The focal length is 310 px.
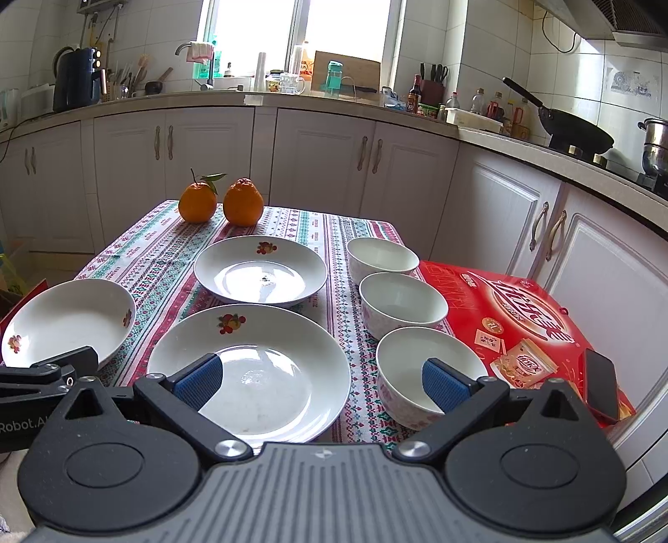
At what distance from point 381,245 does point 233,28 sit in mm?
1648

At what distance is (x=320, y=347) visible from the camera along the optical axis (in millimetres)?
305

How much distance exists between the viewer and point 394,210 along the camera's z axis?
127.9cm

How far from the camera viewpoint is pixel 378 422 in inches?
10.28

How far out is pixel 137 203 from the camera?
1.157m

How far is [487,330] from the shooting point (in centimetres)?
42.7

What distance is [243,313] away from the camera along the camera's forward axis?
1.073 feet

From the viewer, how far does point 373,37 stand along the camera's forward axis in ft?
4.284

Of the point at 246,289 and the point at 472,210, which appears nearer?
the point at 246,289

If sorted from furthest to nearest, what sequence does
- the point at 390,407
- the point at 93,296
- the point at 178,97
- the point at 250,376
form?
1. the point at 178,97
2. the point at 93,296
3. the point at 250,376
4. the point at 390,407

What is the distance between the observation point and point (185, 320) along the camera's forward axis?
292 millimetres

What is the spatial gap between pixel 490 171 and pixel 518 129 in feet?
2.091

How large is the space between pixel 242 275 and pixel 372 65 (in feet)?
4.876

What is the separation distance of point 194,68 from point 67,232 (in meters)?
1.083

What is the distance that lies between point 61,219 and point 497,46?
238.4 cm

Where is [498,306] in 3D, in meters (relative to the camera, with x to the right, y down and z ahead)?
(0.308, 0.034, 0.488)

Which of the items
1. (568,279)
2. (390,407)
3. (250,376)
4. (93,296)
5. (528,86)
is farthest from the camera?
(528,86)

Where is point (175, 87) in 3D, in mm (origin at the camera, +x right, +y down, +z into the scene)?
(-795, -1065, 1275)

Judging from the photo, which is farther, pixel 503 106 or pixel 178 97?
pixel 503 106

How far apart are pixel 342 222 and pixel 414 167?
68.5 cm

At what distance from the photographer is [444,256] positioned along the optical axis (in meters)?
1.279

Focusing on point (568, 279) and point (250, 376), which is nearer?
point (250, 376)

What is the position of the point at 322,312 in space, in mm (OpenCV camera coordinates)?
(-2, 32, 394)
